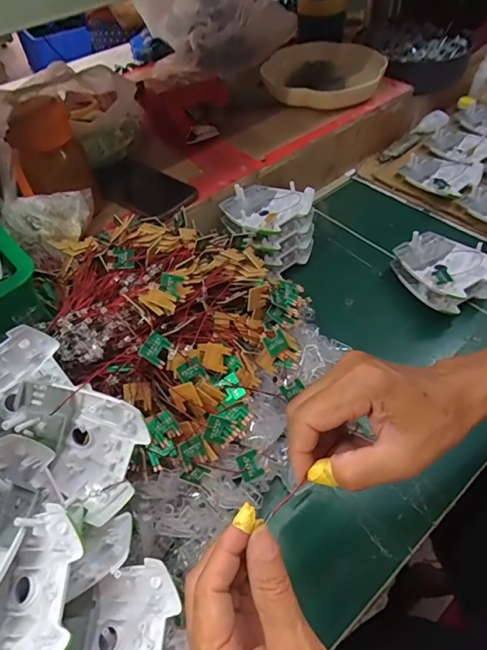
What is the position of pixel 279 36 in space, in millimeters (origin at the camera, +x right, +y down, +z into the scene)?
(72, -570, 834)

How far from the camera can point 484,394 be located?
259 mm

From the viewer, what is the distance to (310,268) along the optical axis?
0.57m

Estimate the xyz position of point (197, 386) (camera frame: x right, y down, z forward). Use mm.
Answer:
(-42, 55, 383)

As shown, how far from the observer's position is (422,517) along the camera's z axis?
38.4 centimetres

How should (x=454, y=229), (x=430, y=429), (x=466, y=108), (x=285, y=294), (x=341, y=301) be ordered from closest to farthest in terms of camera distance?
(x=430, y=429) → (x=285, y=294) → (x=341, y=301) → (x=454, y=229) → (x=466, y=108)

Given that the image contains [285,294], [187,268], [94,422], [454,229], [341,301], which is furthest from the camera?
[454,229]

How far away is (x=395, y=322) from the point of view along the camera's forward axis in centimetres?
54.0

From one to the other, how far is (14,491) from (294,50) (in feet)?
2.68

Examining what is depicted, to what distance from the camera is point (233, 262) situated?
0.44m

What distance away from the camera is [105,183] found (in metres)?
0.66

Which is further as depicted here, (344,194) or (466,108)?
(466,108)

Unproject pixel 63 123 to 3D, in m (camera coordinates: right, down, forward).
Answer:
(-0.195, -0.219, 0.459)

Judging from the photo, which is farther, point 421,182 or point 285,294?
point 421,182

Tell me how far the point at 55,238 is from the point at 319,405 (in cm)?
36.2

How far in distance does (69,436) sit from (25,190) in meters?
0.29

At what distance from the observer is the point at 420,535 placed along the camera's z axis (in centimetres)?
37.5

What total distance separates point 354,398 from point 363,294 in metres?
0.35

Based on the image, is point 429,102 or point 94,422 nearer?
point 94,422

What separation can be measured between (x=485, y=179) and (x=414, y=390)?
585 mm

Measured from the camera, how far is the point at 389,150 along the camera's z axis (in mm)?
752

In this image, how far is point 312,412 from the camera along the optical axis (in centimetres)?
24.5

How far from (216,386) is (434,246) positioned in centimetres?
35.7
